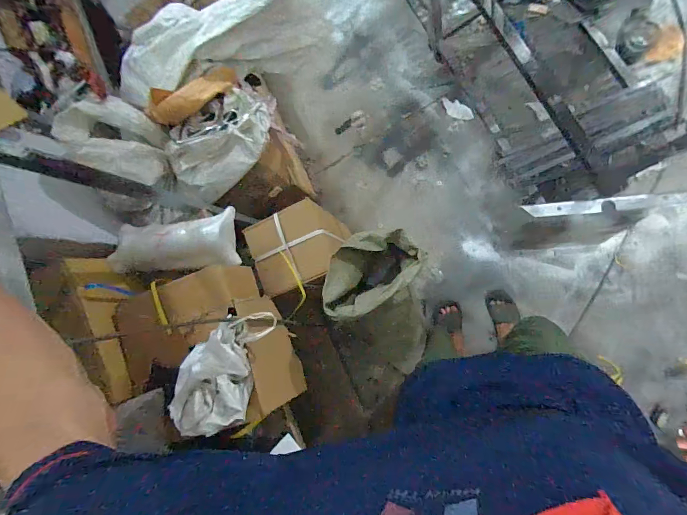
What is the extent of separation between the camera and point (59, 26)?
4.371ft

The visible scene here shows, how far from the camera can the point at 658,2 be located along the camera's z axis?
1269 millimetres

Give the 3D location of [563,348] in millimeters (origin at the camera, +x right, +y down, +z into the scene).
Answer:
(527, 218, 820)

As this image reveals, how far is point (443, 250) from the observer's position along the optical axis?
148.2cm

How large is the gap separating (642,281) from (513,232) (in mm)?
471

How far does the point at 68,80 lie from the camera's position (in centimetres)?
126.1

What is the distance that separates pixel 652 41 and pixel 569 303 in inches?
40.62

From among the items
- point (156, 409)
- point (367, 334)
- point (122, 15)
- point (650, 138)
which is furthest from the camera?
point (122, 15)

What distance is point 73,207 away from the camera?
34.03 inches

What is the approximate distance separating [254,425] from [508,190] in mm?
1214

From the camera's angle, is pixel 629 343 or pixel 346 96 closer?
pixel 629 343

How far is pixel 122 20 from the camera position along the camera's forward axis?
1488 millimetres

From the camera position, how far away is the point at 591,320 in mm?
1312

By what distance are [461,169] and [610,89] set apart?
0.599 metres

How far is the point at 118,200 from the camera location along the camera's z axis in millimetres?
980

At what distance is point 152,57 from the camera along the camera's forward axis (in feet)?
3.755

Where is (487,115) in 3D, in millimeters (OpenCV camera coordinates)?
(576, -565, 1368)

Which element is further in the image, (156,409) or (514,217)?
(514,217)

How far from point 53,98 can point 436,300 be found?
1606 millimetres

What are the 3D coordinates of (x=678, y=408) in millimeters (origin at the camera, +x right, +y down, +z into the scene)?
(1143, 517, 1168)

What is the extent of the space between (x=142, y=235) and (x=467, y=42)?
4.707 feet

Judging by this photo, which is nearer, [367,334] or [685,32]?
[367,334]

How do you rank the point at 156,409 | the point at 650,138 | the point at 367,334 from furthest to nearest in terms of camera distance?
the point at 650,138
the point at 367,334
the point at 156,409
